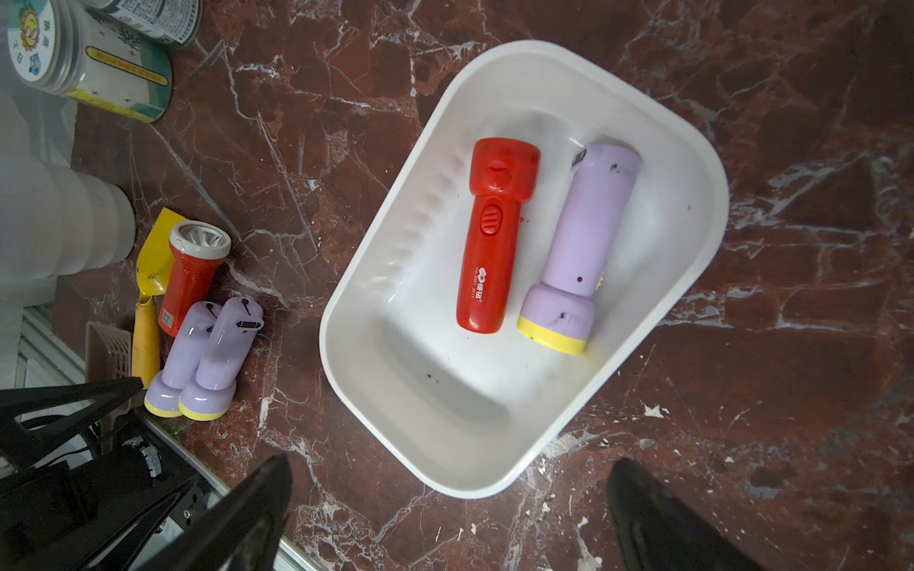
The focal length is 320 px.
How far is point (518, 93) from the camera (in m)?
0.210
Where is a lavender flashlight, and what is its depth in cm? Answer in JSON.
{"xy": [557, 310], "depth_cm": 19.9}
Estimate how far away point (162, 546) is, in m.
0.418
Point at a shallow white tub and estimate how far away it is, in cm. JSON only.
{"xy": [464, 401], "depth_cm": 27.0}
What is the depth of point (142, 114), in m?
0.345
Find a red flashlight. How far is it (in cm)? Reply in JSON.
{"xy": [506, 159], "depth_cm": 20.0}
